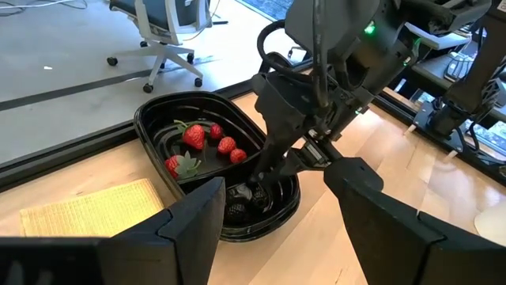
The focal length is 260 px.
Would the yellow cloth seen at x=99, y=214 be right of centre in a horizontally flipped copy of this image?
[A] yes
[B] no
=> A
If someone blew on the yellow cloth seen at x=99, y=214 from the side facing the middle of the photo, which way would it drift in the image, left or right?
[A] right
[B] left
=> B
